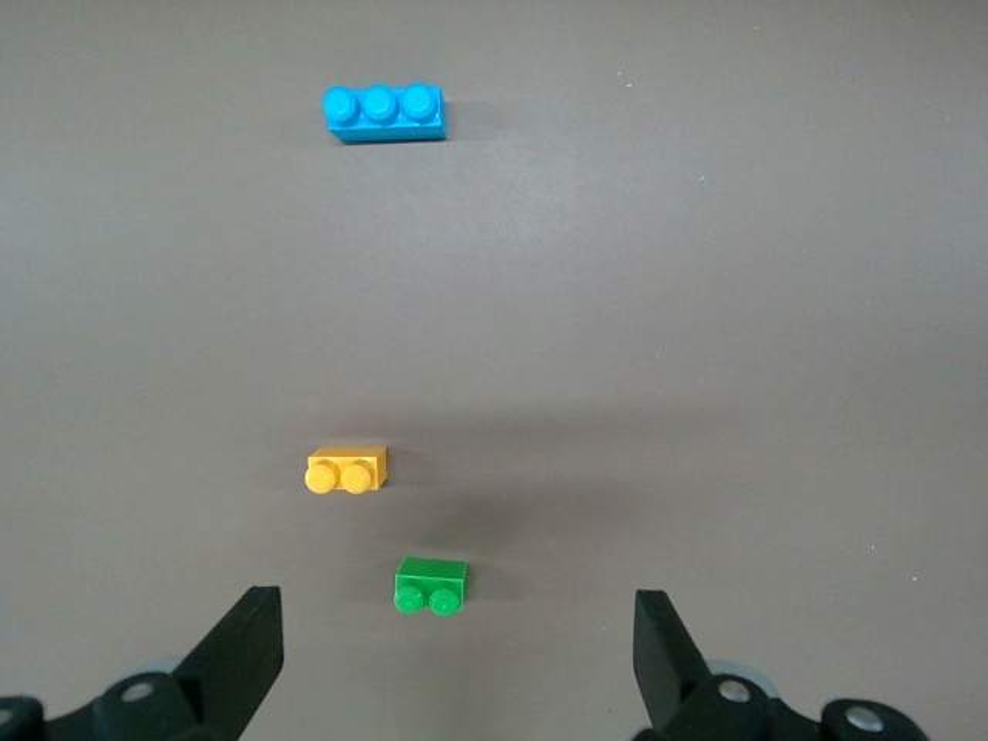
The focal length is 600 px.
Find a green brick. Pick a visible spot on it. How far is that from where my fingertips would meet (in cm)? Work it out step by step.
Where the fingertips would meet: at (461, 603), depth ≈ 16.4 cm
Green brick: at (431, 584), depth ≈ 53.8 cm
Forward = object depth - fingertip depth = 53.8 - 16.4 = 37.4 cm
Right of the fingertips ≈ -5.0 cm
Down from the fingertips ≈ 12.4 cm
Total distance = √(forward² + right² + down²) = √(37.4² + (-5.0)² + 12.4²) = 39.7 cm
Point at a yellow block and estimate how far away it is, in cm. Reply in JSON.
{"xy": [348, 468], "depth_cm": 51.7}
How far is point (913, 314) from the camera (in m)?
0.536
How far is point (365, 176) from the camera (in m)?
0.530
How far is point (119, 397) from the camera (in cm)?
56.3
